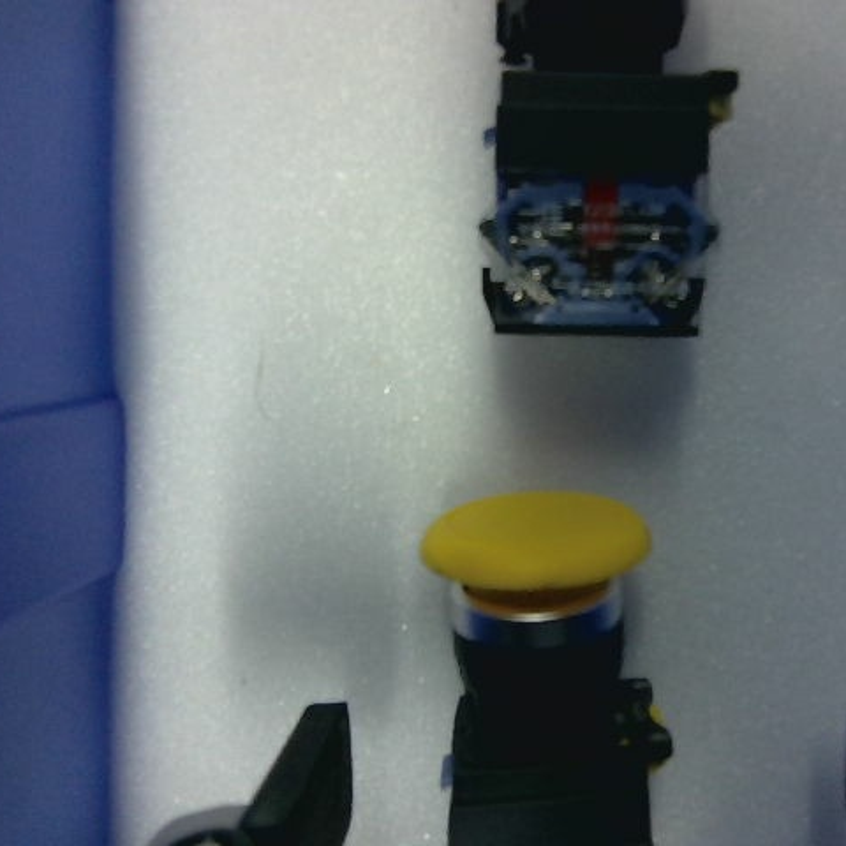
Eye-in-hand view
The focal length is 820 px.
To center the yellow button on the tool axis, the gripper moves 14 millimeters left and 41 millimeters up.
